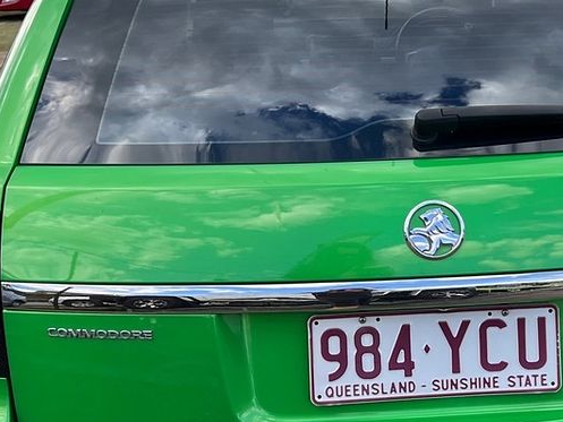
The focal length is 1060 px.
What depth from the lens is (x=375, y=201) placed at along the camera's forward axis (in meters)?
1.85

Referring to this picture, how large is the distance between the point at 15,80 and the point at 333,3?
2.13ft

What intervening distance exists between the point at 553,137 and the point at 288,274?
561 mm

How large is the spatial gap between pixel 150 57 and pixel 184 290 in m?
0.53

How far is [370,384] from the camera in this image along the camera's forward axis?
1875mm

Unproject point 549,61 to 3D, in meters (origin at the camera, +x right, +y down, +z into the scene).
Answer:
(0.54, -0.30, 2.10)

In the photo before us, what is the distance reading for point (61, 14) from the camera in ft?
7.26

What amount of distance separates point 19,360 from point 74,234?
252 mm

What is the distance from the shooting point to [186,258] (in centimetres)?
186

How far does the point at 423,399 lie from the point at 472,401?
92mm

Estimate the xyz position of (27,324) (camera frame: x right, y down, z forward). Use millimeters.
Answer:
(-447, 202, 1935)

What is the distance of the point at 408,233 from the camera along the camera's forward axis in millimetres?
1831

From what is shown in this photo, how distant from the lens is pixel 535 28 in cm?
214

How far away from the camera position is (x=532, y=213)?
184cm

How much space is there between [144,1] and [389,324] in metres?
0.85

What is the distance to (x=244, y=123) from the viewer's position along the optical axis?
79.1 inches

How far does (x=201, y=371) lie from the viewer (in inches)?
73.8

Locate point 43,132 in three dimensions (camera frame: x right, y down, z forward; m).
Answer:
(-0.44, -0.15, 2.06)
